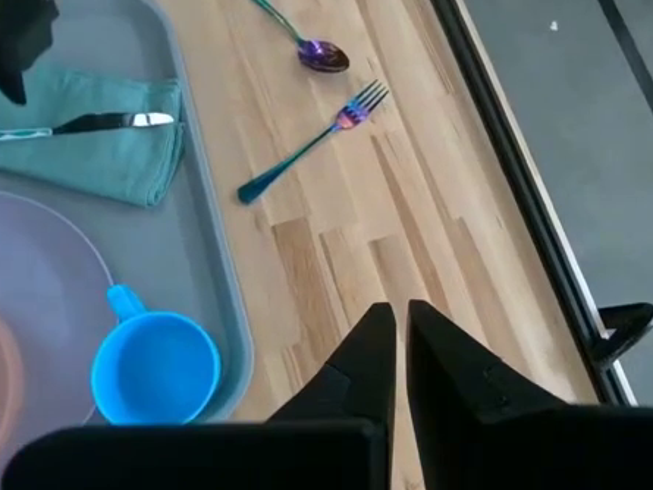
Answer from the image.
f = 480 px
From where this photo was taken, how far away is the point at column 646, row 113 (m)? 1.738
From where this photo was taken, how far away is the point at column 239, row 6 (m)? 0.539
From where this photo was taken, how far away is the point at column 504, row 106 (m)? 0.561
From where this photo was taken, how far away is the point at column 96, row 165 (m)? 0.465
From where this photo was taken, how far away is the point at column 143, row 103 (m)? 0.486
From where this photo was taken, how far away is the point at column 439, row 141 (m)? 0.537
